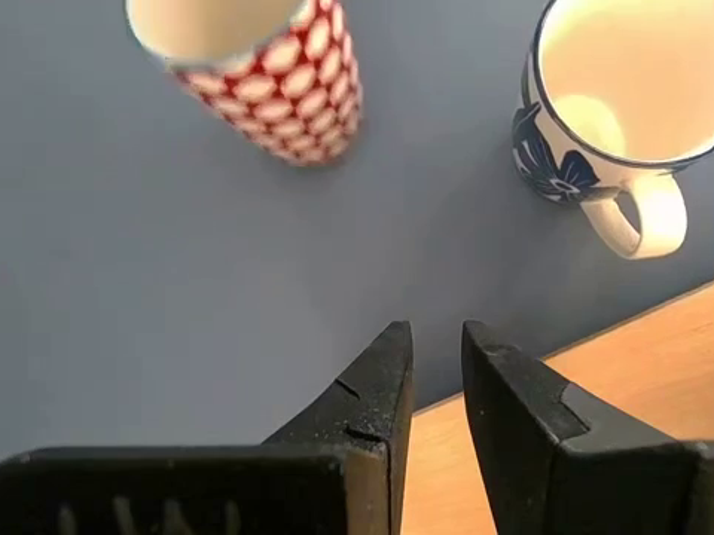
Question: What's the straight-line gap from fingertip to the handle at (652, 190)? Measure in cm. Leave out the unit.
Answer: 12.7

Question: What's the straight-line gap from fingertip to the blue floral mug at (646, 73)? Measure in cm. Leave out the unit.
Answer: 18.8

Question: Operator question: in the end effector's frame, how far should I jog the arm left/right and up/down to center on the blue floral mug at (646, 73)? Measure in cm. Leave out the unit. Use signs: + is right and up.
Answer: 10.3, 6.1

